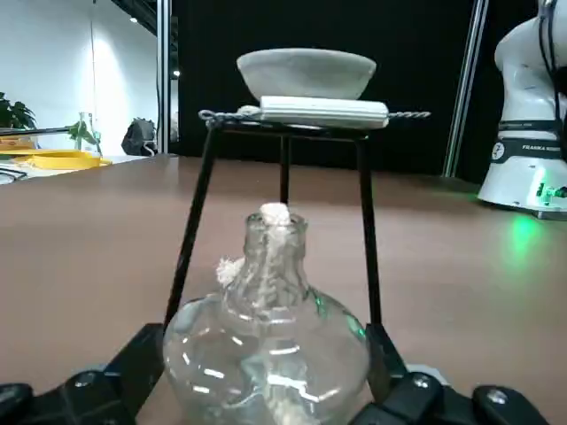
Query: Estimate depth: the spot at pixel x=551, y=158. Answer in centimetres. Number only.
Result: 65.9
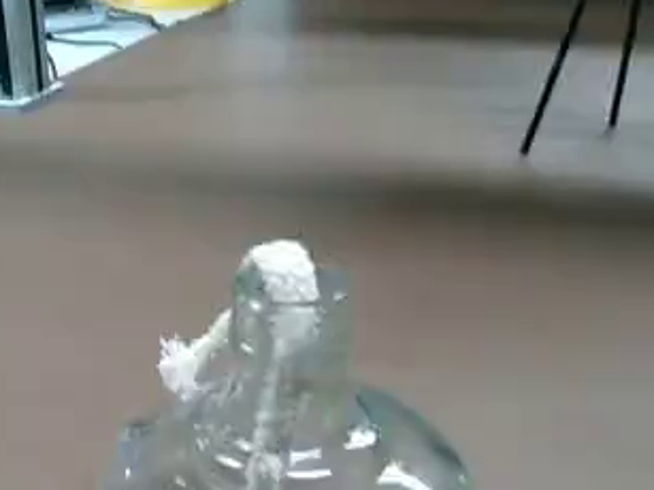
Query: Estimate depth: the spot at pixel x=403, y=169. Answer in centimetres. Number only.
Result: 53.6
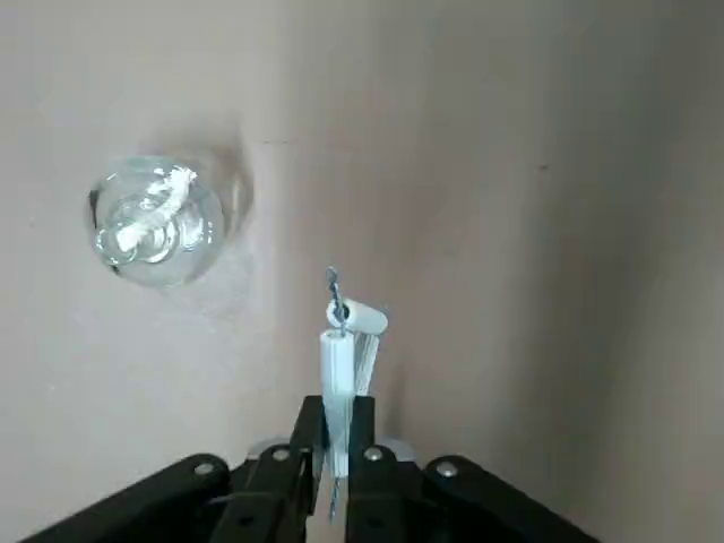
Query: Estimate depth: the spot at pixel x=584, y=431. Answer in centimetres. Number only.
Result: 37.5
